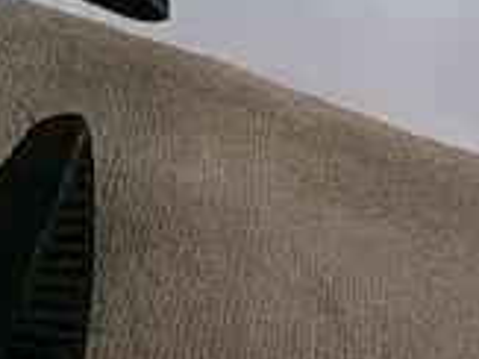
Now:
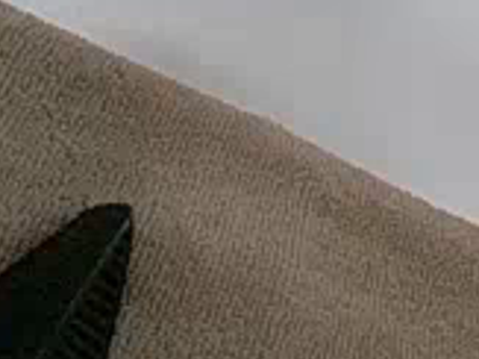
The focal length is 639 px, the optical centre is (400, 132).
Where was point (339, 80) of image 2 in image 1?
[281, 40]
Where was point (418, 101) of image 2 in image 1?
[362, 57]
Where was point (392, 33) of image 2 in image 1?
out of view
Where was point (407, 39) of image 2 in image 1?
out of view
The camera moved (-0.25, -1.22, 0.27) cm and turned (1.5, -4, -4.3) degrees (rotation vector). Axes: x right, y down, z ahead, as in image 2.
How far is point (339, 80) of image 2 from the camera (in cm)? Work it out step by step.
Match in image 1: (281, 40)
Lens distortion: small
Without the rotation = (281, 40) rotated by (-1.5, 4, 4.3) degrees = (333, 51)
Parallax in y = 51 − 80 = -29 px
Pixels from centre = 51 − 132 = -81 px
Depth = (focal length × move down − pixels from centre × move ahead) / parallax = (639 × (-1.22) − (-81) × 0.27) / (-29) = (-779.58 − (-21.87)) / (-29) = -757.71 / (-29) = 26.1 cm
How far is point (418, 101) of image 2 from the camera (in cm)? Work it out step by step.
Match in image 1: (362, 57)
Lens distortion: small
Without the rotation = (362, 57) rotated by (-1.5, 4, 4.3) degrees = (412, 73)
Parallax in y = 73 − 101 = -28 px
Pixels from centre = 73 − 132 = -59 px
Depth = (focal length × move down − pixels from centre × move ahead) / parallax = (639 × (-1.22) − (-59) × 0.27) / (-28) = (-779.58 − (-15.93)) / (-28) = -763.65 / (-28) = 27.3 cm
